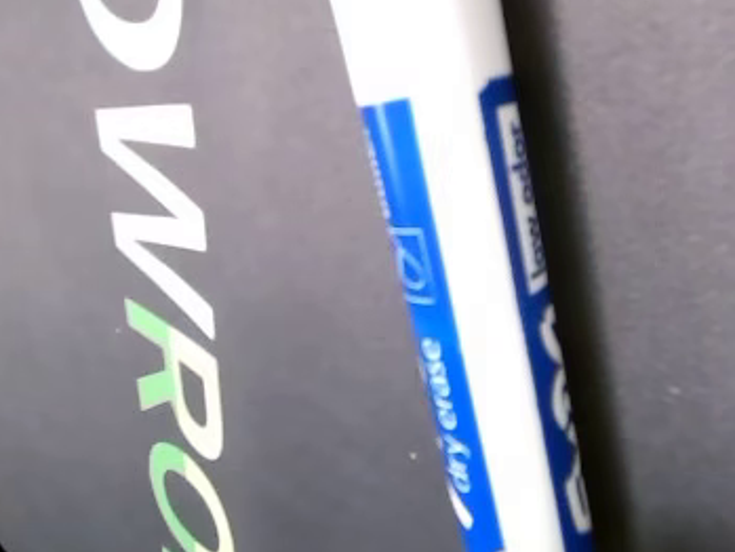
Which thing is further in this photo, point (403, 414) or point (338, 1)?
point (403, 414)

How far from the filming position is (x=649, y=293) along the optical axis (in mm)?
82

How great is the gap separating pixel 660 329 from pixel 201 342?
10.9cm

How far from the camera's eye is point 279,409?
15.1 cm

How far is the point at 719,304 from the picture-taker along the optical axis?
0.251 ft

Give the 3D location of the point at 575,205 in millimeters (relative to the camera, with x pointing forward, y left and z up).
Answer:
(85, -25, 8)

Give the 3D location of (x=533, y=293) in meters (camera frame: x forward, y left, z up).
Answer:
(0.084, -0.019, -0.002)

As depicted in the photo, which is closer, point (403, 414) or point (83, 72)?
point (403, 414)

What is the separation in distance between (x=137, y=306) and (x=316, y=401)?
0.064 m

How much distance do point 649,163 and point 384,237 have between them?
0.046m

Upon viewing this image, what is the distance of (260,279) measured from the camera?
141mm

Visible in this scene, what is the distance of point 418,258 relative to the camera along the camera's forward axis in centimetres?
8.3

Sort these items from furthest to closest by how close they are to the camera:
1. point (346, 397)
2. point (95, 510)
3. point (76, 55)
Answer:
point (95, 510), point (76, 55), point (346, 397)

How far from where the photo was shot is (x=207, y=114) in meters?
0.135

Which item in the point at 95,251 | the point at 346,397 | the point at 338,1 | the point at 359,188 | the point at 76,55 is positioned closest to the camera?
the point at 338,1

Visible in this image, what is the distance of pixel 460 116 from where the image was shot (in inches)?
3.03

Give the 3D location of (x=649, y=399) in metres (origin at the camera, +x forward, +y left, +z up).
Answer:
(0.087, -0.034, -0.015)

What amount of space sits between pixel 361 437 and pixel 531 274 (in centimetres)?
6.1

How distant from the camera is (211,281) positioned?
0.154 m

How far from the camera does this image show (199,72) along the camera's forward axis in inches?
5.22

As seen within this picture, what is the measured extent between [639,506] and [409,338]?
1.63 inches

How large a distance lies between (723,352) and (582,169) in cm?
2.6

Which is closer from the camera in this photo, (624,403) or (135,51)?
(624,403)
